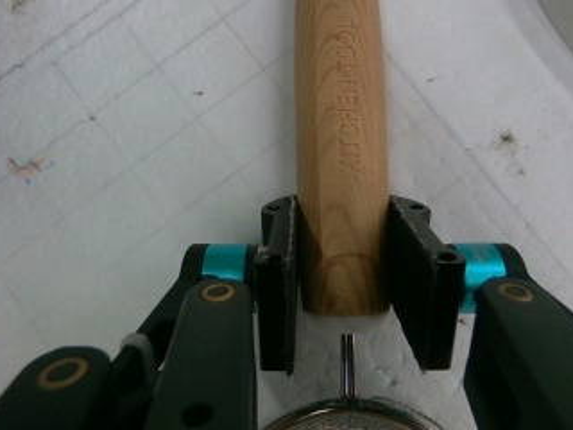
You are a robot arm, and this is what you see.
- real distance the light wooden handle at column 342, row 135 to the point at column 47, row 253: 9 cm
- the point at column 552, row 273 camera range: 10 cm
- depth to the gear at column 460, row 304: not found
